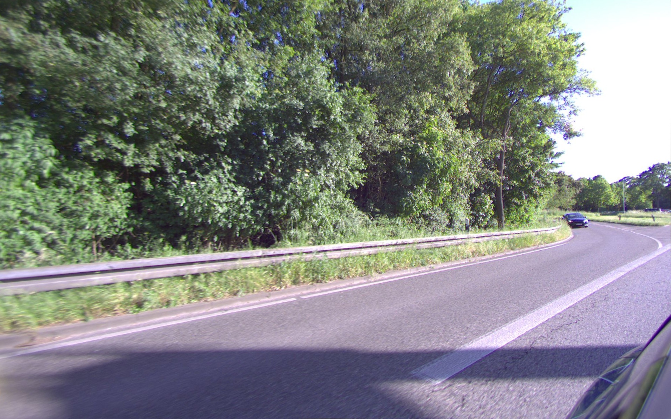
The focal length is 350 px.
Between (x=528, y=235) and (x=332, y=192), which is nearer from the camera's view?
(x=332, y=192)

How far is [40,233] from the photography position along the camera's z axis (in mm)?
6765

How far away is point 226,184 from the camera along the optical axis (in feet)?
29.0

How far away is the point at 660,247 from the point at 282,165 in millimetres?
14857

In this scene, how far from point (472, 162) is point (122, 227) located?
13293mm

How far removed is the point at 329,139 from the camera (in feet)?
33.4

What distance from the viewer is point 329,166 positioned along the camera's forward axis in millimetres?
10549

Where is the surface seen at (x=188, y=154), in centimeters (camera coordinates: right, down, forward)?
(-364, -126, 886)

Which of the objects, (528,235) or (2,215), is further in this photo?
(528,235)

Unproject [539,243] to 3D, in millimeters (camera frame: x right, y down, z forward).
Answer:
(9329, 1647, 15548)

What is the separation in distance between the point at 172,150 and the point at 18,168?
3.45 metres

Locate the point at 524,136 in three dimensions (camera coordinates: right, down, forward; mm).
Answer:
(11749, -4024, 21037)

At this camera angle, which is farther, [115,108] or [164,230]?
[164,230]

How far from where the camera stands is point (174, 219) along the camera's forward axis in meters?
8.60

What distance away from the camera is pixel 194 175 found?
30.0 feet

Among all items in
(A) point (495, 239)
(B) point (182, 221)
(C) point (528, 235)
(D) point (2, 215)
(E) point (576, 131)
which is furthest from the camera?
(E) point (576, 131)

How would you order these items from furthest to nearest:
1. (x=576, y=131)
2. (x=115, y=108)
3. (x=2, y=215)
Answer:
(x=576, y=131) > (x=115, y=108) > (x=2, y=215)

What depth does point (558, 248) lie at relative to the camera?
13.9 m

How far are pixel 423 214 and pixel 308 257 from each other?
9709 millimetres

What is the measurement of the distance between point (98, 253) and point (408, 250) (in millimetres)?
7428

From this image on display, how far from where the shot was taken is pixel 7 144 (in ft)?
21.0

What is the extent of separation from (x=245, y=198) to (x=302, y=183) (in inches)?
61.9

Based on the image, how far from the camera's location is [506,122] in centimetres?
1906
